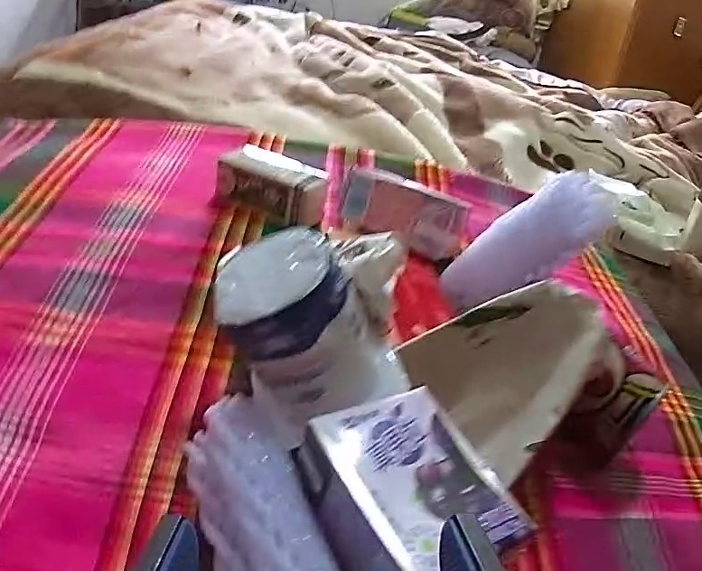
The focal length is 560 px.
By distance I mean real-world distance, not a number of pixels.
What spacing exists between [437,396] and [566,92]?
1593 mm

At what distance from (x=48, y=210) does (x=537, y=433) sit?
0.308 meters

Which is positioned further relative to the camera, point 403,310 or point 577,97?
point 577,97

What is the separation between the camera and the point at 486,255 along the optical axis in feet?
0.896

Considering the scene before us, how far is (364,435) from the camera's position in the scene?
17.7cm

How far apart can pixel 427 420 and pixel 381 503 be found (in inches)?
1.59

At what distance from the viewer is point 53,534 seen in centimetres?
15.4

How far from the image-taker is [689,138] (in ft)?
4.360

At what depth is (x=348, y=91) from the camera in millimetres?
862

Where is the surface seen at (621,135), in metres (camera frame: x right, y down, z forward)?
(0.643, -0.383, 1.195)

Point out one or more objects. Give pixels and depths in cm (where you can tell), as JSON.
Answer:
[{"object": "purple carton", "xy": [402, 509], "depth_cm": 15.6}, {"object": "blue band", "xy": [303, 328]}, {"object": "torn beige carton", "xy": [510, 364], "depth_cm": 21.4}]

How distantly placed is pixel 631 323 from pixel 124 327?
320 millimetres

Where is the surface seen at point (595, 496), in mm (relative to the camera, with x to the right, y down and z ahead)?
(112, 90, 220)

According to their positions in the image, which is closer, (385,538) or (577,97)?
(385,538)

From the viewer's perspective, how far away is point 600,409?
0.726ft

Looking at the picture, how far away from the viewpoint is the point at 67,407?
0.658 feet

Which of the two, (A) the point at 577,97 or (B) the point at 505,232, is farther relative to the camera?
(A) the point at 577,97

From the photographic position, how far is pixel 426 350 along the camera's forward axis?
0.225 metres
